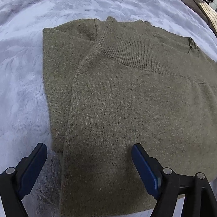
I need to know: is the olive-brown knit sweater at pixel <139, 103> over 250 millimetres from the camera? (yes/no)

no

how far away is the point at <164, 61> from the camera in this shot
Measure in mm.

196 millimetres

Camera distance of the point at <11, 171>? Measure in mm.

58 millimetres

distance from camera to the point at <62, 192>? Measure in mm.

110 millimetres

Depth to the point at <32, 174>, please. Measure in mm.

70 millimetres

The point at <179, 52> or the point at <164, 79>, farther from camera?

the point at <179, 52>

What's the camera's distance to the point at <175, 78>? Measure in mm.

192 millimetres

